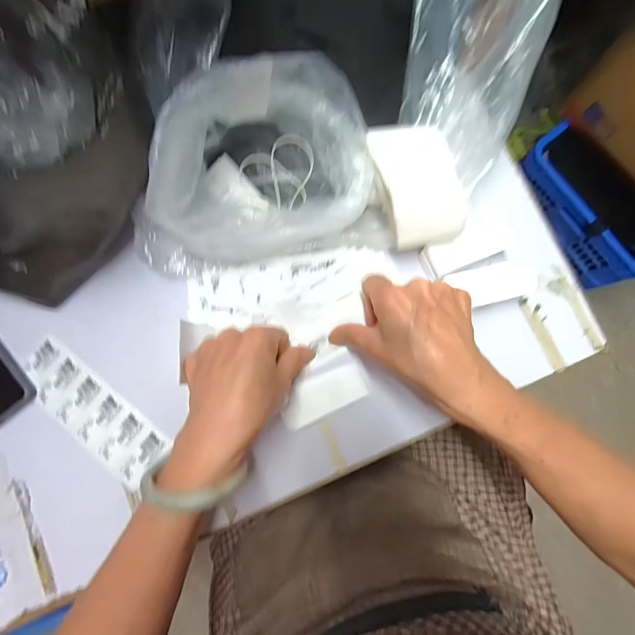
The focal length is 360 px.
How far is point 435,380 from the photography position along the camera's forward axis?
25.0 centimetres

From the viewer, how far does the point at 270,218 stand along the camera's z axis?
275 mm

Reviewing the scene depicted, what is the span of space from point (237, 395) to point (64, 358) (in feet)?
0.628

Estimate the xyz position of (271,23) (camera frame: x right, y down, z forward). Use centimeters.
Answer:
(-3.8, -24.0, 29.1)

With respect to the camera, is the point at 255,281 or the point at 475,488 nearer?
the point at 255,281

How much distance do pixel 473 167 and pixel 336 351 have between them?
0.699ft

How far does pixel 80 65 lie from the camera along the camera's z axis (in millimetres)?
197

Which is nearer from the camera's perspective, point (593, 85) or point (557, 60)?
point (593, 85)

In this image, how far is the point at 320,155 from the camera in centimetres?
30.0

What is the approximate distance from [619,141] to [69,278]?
106.8 cm

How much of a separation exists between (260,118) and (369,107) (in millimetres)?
110

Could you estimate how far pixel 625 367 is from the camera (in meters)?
1.122

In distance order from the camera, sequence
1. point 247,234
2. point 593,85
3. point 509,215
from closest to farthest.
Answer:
point 247,234, point 509,215, point 593,85

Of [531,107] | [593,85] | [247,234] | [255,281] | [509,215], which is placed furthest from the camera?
[531,107]

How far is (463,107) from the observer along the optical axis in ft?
1.062

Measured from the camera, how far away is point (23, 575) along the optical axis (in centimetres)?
29.9

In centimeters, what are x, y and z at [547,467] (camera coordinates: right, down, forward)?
(15.6, 10.2, 24.3)

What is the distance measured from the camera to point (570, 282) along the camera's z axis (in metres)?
0.348

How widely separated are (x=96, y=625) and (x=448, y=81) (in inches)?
18.80

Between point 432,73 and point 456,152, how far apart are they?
7.0 cm

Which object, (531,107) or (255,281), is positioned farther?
(531,107)

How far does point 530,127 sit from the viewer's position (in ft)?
3.613

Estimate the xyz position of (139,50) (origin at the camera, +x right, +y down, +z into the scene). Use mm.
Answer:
(-146, -219, 293)
